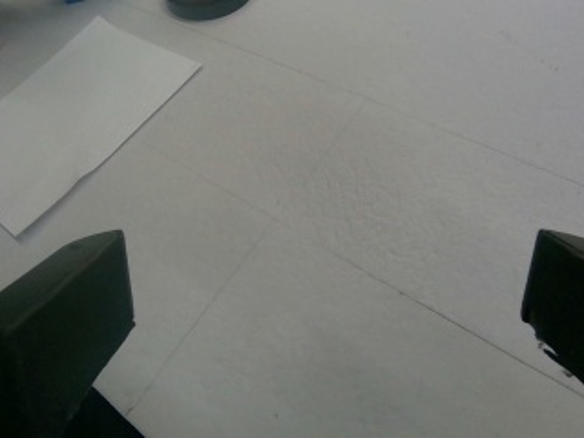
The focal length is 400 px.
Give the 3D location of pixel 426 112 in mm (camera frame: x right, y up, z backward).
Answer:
(74, 59, -219)

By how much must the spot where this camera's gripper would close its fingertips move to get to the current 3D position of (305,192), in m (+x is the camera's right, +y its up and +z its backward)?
(-0.001, 0.020, -0.091)

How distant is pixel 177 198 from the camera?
211 mm

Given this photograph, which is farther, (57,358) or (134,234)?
(134,234)

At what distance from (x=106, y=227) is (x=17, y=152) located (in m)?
0.089

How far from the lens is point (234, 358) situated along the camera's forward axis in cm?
16.9

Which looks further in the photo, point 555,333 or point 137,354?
point 137,354

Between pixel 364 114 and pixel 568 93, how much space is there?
0.362ft

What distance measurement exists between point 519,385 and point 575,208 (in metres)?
0.087

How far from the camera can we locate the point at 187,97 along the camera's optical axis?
0.245m

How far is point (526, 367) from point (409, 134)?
0.403 feet

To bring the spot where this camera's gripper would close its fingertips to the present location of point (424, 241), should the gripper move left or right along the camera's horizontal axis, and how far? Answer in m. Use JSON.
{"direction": "right", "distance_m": 0.053}

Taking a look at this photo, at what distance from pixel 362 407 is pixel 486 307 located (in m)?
0.067

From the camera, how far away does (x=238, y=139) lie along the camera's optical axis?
8.84 inches

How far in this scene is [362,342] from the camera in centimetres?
16.6

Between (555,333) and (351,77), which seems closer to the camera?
(555,333)

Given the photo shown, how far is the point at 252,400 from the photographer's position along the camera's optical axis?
0.528 ft

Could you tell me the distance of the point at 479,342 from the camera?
161 mm

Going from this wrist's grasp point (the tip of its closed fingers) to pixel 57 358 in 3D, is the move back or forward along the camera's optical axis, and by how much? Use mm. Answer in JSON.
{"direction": "back", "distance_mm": 49}

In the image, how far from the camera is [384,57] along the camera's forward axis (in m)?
0.243

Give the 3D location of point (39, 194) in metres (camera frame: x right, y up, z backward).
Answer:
(-0.142, 0.014, -0.221)

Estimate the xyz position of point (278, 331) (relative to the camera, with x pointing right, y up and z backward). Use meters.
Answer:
(-0.006, -0.049, -0.172)

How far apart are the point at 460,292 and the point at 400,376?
45 millimetres

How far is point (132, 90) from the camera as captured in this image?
25.3 centimetres

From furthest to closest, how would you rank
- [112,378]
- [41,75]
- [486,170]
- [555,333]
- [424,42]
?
[41,75], [424,42], [486,170], [112,378], [555,333]

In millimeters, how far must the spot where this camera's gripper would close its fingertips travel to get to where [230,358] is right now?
85

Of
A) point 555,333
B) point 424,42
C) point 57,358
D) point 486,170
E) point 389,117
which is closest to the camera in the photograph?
point 57,358
